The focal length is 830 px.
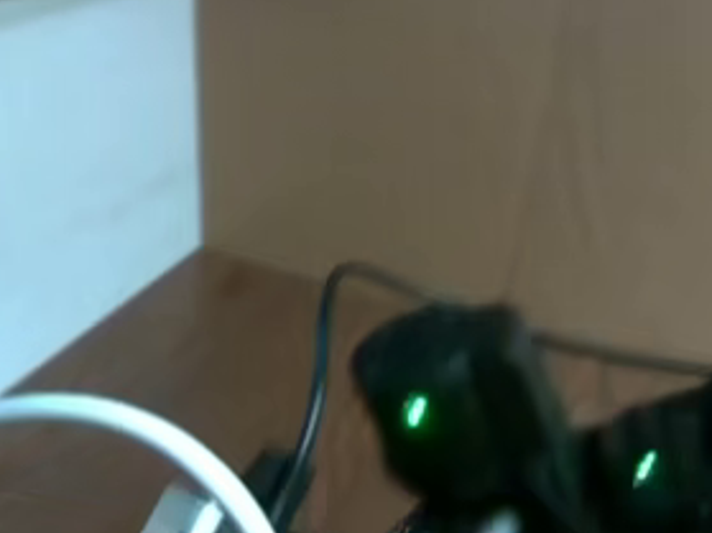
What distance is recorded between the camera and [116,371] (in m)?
0.858

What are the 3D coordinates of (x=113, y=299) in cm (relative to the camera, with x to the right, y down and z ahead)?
(-28.6, 3.9, 95.3)

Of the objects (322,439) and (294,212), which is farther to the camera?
(294,212)

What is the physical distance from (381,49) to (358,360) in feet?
2.136

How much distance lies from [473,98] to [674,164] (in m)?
0.214

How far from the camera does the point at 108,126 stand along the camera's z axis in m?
0.876

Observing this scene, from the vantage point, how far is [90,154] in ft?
2.811

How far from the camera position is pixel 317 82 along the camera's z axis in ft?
3.169

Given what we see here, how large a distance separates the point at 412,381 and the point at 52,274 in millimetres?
633

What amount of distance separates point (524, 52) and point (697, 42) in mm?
160

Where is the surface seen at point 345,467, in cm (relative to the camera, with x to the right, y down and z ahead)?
(-1.1, 18.7, 76.2)

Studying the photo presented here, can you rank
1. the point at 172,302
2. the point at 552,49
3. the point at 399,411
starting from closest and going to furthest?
1. the point at 399,411
2. the point at 552,49
3. the point at 172,302

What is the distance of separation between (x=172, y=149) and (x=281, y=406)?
1.193 ft

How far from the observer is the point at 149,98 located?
0.932 m

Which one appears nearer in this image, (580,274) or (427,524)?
(427,524)

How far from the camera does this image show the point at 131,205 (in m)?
0.945

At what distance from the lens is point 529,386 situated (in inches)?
11.90

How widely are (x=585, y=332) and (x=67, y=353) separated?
582 millimetres

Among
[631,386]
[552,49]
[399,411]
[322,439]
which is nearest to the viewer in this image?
[399,411]

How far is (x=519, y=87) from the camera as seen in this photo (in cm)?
88.3

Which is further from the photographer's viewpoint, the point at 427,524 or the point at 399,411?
the point at 427,524

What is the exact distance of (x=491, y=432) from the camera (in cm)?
30.7

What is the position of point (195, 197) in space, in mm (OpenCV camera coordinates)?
(-214, -90, 1087)
